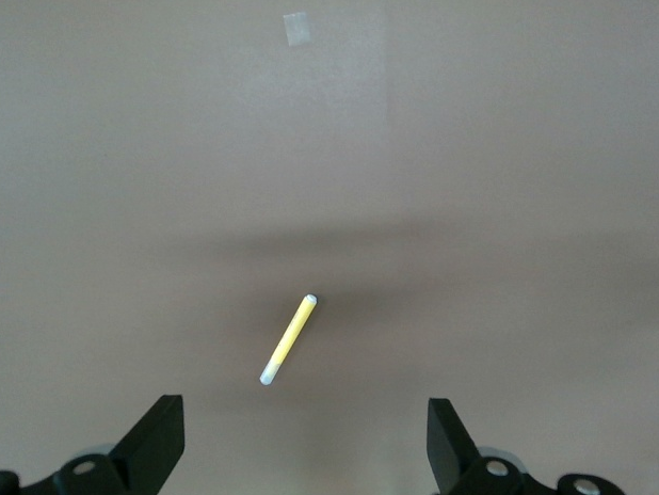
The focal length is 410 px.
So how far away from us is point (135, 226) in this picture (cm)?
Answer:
approx. 48.6 cm
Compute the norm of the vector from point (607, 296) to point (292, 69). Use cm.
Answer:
approx. 46.1 cm
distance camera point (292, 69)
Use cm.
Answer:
approx. 44.2 cm
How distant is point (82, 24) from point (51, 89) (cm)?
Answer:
approx. 7.7 cm
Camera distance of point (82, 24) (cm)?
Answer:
approx. 43.2 cm
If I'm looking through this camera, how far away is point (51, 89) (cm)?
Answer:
approx. 44.8 cm
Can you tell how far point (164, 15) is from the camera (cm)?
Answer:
approx. 42.9 cm
